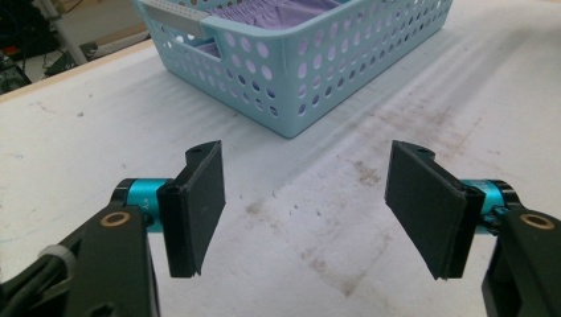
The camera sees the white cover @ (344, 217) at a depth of 16.6cm.
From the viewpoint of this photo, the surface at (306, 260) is 14.9cm away.
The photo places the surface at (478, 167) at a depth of 18.5cm.
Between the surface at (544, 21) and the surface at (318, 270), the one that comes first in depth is the surface at (318, 270).
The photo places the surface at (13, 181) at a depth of 20.9cm.
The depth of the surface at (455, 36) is 32.7cm.
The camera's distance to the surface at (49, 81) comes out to 33.4cm.
